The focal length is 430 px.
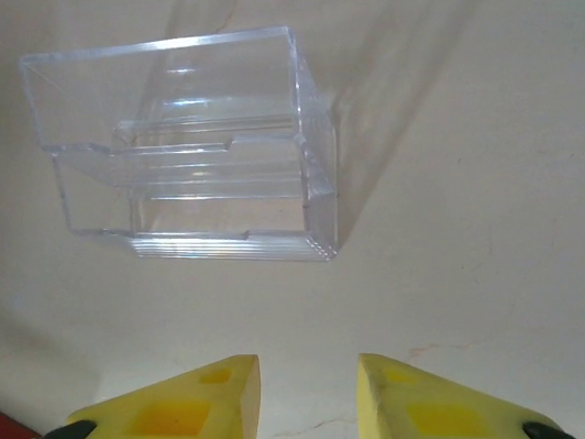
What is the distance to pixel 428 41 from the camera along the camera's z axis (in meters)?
0.18

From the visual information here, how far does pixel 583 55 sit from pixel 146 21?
0.19m

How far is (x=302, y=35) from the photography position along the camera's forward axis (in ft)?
0.62

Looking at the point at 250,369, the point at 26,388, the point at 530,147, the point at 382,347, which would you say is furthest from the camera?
the point at 26,388

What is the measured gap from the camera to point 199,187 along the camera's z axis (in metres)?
0.21

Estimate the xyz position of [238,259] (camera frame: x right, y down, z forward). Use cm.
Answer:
(-2.6, 1.9, 20.8)

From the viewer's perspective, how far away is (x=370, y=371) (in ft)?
0.26

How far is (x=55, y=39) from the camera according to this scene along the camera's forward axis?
22.4cm

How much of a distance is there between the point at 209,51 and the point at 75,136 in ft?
0.28

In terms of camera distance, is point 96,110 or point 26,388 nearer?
point 96,110

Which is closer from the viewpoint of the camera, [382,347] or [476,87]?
[476,87]

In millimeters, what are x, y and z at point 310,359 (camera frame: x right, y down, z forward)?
(9, 66, 204)

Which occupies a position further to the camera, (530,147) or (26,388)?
(26,388)

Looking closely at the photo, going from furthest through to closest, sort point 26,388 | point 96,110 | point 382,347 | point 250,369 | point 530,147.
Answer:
point 26,388
point 96,110
point 382,347
point 530,147
point 250,369

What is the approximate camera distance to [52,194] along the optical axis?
234mm

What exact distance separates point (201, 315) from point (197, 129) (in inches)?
3.60

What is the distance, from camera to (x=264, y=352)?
210 millimetres

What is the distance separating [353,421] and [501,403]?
0.15 meters

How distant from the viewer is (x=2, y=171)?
241mm

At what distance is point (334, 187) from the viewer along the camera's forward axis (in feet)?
0.62

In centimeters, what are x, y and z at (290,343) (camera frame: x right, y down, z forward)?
(-0.1, 5.9, 20.6)

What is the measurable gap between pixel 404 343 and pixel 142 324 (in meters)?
0.13

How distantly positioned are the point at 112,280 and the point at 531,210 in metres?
0.20
